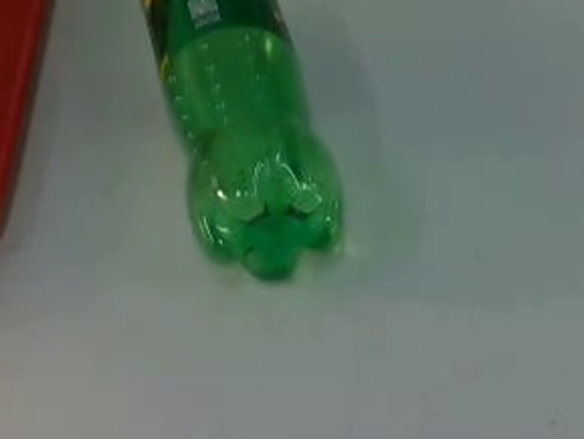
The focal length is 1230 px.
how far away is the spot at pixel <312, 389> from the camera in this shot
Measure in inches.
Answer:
Looks like 18.4 inches.
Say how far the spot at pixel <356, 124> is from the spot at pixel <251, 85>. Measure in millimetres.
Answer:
Around 73 millimetres.
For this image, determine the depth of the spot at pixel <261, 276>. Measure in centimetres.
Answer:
I'd estimate 50.6 centimetres.
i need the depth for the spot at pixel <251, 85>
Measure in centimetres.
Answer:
51.3 centimetres, roughly.
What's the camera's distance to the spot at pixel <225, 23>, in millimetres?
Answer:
The depth is 529 millimetres.
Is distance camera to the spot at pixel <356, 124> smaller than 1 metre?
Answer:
Yes.
